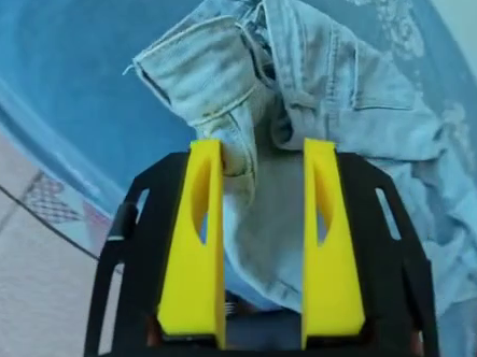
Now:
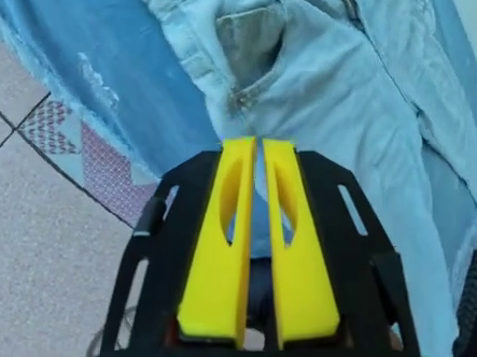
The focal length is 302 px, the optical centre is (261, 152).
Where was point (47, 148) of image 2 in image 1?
[52, 218]
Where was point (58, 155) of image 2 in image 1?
[63, 223]
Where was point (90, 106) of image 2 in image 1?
[76, 187]
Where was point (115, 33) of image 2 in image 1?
[75, 145]
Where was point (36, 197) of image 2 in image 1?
[45, 265]
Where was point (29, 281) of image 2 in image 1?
[48, 343]
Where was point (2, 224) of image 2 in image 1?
[16, 293]
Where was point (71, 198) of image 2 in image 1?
[79, 263]
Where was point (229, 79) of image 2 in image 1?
hidden
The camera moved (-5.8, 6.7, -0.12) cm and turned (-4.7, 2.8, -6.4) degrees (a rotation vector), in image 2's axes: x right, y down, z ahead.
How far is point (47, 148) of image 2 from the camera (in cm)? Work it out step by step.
Match in image 1: (52, 218)
Lens distortion: too large to triangulate
Depth by eye ≈ 67.2 cm
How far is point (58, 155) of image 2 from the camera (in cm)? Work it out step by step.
Match in image 1: (63, 223)
Lens distortion: too large to triangulate
Depth by eye ≈ 69.0 cm
